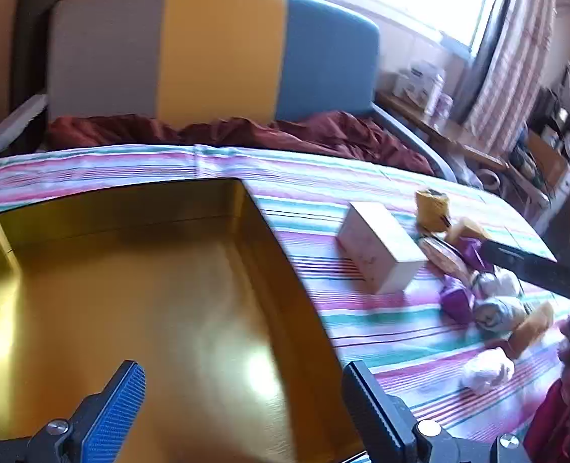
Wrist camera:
Find the distance between the surface at (297, 443) and the surface at (477, 196). Roughly is fine. Answer: around 75 centimeters
Which is nearest the camera out of the surface at (312, 221) and the surface at (178, 257)? Answer: the surface at (178, 257)
Report the depth value at the surface at (116, 264). Roughly is fine. Answer: around 26 centimeters
Which has the lower depth value, the surface at (477, 196) or the surface at (97, 211)? Answer: the surface at (97, 211)
